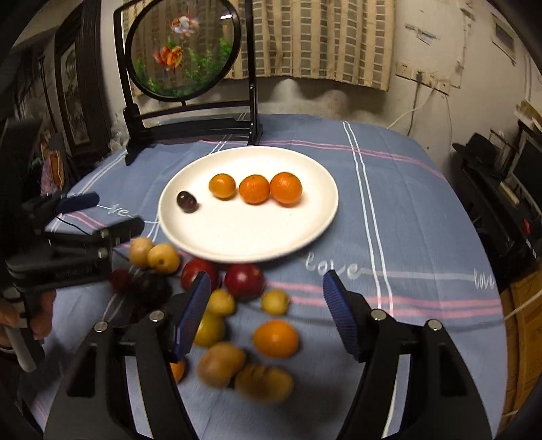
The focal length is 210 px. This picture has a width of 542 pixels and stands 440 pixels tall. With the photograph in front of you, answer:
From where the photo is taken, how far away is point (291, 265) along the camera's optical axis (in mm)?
228

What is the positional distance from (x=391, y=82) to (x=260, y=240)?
3.413 feet

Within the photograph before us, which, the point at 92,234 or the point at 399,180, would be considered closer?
the point at 92,234

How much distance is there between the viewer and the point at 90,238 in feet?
0.33

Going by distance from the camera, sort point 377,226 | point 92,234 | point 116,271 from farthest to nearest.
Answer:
point 377,226 > point 116,271 > point 92,234

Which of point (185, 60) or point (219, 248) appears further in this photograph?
point (185, 60)

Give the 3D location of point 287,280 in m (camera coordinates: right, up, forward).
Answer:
(0.020, -0.064, 0.216)

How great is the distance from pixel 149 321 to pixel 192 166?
0.32 meters

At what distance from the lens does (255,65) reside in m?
0.34

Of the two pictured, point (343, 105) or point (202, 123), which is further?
point (343, 105)

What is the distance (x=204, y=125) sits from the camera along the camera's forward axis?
1.463 ft

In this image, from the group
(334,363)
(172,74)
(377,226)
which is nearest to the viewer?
(334,363)

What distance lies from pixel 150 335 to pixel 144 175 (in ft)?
1.36

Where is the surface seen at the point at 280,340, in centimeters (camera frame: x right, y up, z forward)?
(1.0, -9.7, 14.9)

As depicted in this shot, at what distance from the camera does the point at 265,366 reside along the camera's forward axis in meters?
0.13

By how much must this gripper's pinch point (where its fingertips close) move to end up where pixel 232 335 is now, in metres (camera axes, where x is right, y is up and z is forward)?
(-0.036, -0.074, 0.048)

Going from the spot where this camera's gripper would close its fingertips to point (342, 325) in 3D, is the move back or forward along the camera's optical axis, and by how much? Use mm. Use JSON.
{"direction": "back", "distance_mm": 46}

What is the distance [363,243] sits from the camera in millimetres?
242

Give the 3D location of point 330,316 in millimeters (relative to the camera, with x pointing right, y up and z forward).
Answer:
(60, -92, 179)

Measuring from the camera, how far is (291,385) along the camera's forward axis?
121 millimetres

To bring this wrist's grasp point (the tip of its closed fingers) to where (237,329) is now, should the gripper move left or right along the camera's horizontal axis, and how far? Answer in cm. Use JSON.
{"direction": "left", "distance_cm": 3.1}

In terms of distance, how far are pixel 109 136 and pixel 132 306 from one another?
1545mm

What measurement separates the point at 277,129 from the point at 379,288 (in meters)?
0.43

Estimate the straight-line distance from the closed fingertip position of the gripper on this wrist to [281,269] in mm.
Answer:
100

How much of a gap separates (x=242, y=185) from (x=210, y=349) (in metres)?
0.21

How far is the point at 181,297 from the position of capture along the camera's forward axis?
8.7 centimetres

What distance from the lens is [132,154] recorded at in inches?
17.82
